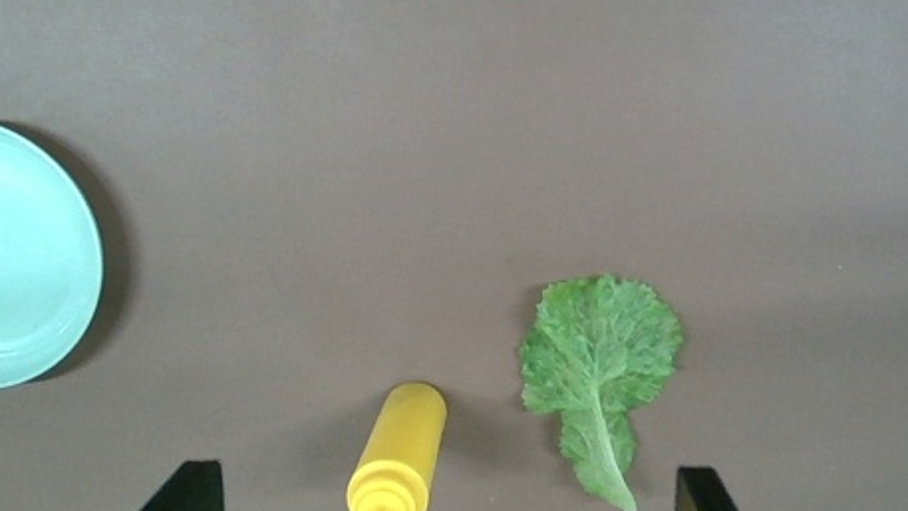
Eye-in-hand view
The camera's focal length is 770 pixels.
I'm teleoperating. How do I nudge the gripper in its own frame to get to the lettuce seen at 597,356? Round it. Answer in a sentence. Go 3 inches right, 4 inches down and 15 inches forward.
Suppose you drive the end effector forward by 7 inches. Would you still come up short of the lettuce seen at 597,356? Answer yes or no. Yes.
